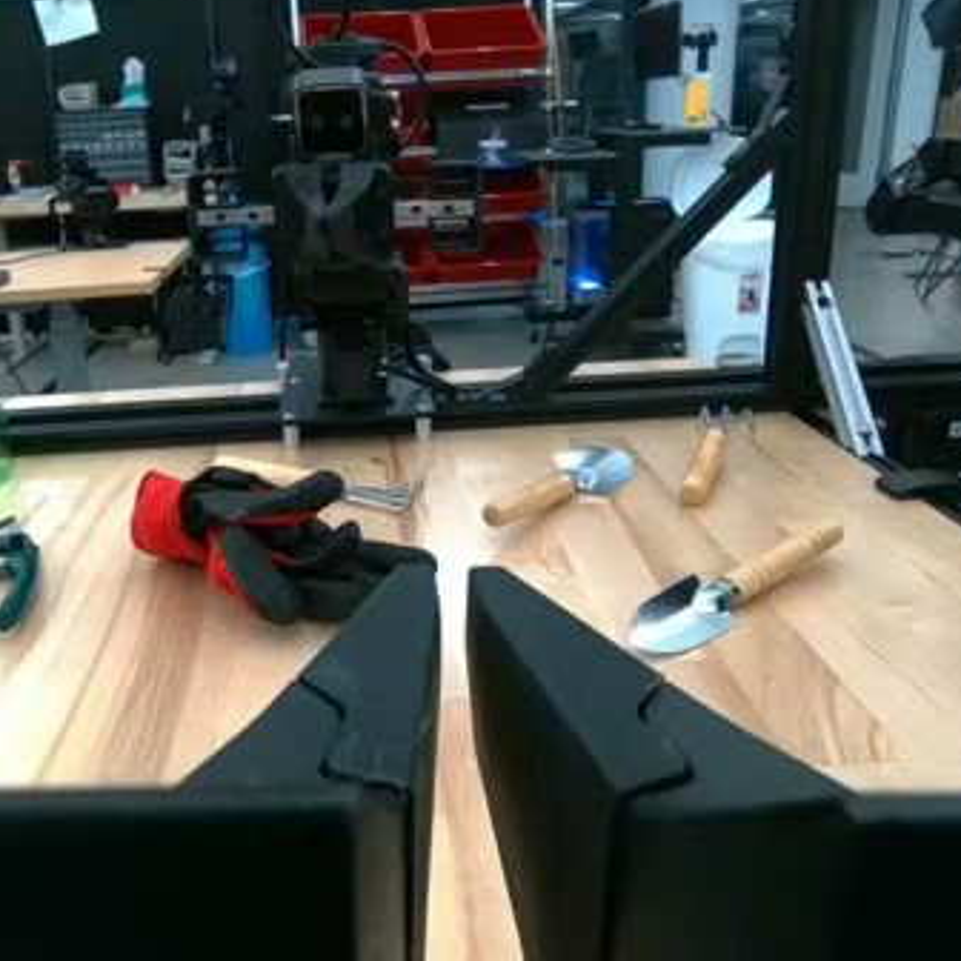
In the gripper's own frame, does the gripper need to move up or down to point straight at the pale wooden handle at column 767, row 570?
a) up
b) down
b
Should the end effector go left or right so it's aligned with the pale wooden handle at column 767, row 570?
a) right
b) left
a
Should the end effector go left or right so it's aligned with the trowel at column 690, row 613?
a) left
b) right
b
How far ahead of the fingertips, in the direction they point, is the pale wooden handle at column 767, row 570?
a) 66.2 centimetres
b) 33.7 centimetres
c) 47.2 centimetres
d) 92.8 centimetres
b
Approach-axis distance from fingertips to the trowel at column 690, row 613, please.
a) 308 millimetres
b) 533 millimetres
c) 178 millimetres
a
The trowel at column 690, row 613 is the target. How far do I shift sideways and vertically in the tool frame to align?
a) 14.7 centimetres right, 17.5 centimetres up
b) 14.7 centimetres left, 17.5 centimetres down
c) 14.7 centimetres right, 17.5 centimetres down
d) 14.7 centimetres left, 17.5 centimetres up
c
